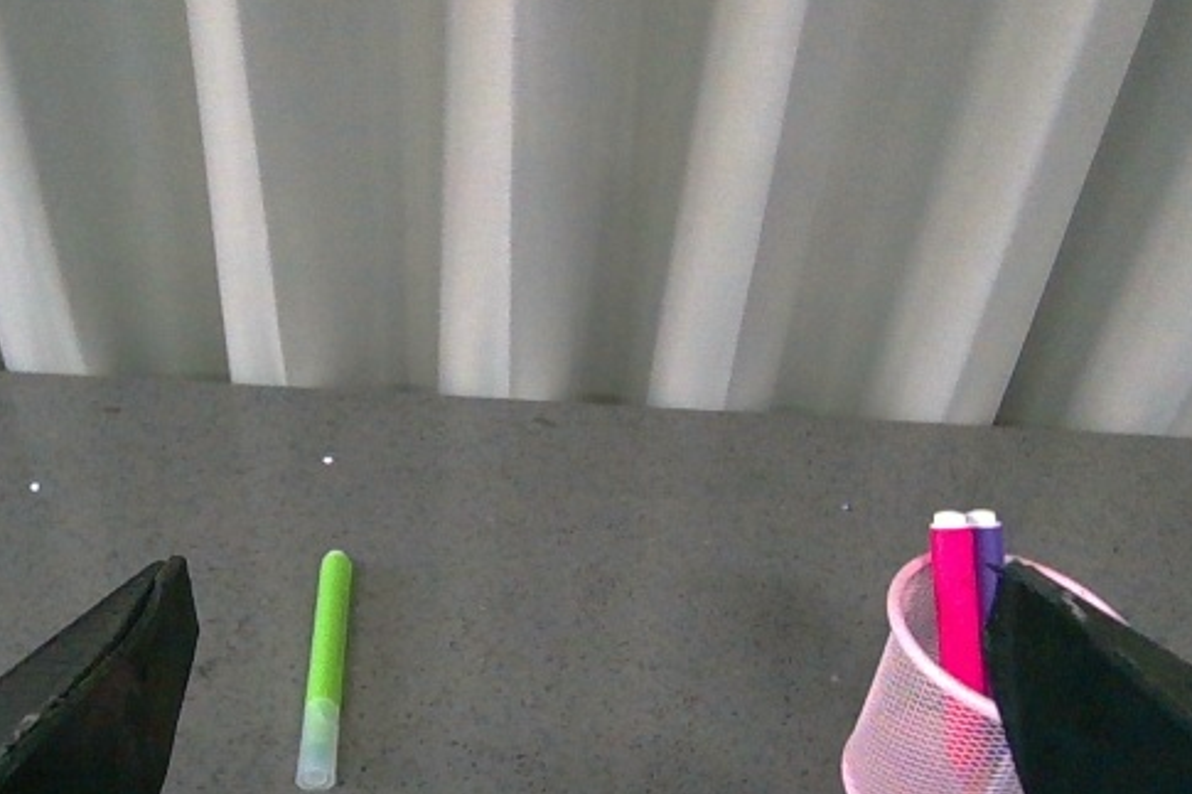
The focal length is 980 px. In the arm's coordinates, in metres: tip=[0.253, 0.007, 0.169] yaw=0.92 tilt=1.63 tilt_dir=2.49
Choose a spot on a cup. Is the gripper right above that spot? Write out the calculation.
Cup: pixel (927, 758)
Where the gripper would land: below the picture
Gap right in the picture ≈ 0.158 m
Gap up in the picture ≈ 0.180 m
Picture right, in the arm's axes = (cos(yaw), sin(yaw)) = (cos(0.92), sin(0.92)) = (0.606, 0.796)
Picture up, in the arm's axes = (-sin(yaw), cos(yaw)) = (-0.796, 0.606)
Move = gap right × picture right + gap up × picture up = 0.158 × (0.606, 0.796) + 0.180 × (-0.796, 0.606) = (-0.048, 0.235) m
Target = tip + move = (0.253, 0.007) + (-0.048, 0.235) = (0.205, 0.242) m
Distance to move = √((-0.048)² + 0.235²) = 0.240 m
Lined up (within 0.02 m)? 0.240 ≥ 0.02, so no
